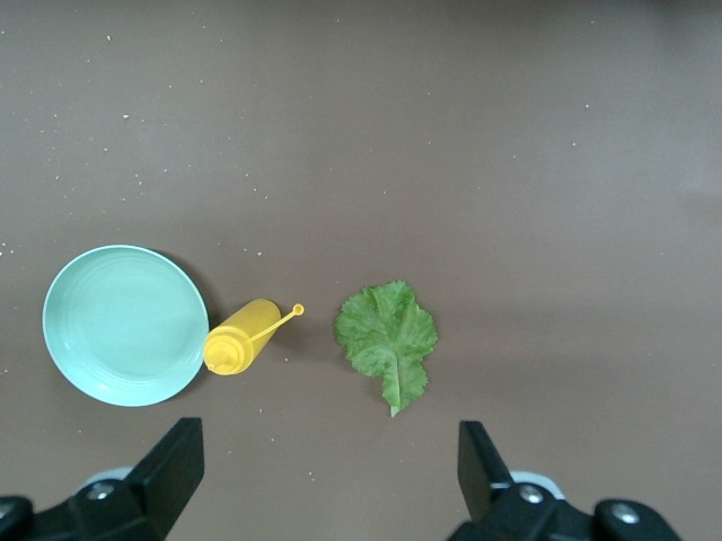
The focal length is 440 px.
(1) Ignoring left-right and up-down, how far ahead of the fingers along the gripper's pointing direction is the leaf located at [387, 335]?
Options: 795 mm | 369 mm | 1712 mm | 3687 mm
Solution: 369 mm
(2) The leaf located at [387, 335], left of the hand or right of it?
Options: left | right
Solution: right
